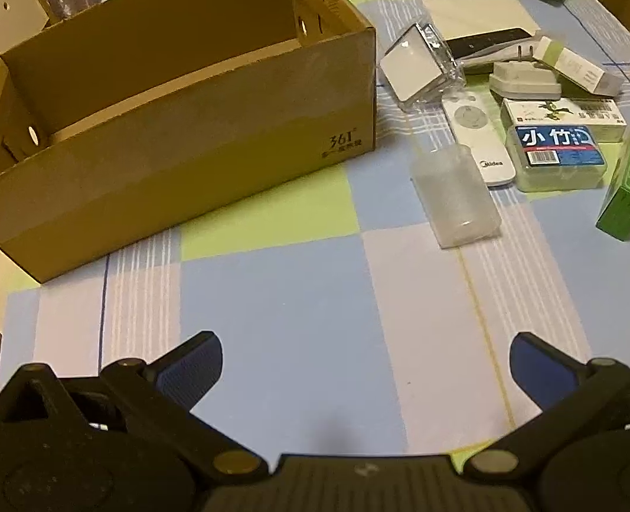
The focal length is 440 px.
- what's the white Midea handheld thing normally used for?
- controlling an appliance remotely
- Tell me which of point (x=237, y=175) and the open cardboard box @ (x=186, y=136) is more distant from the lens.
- Point (x=237, y=175).
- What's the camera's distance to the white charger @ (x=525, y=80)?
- About 0.347 metres.
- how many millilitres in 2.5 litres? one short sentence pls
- There are 2,500 millilitres in 2.5 litres.
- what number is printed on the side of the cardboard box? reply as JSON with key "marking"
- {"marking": "361"}
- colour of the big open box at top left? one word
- Brown
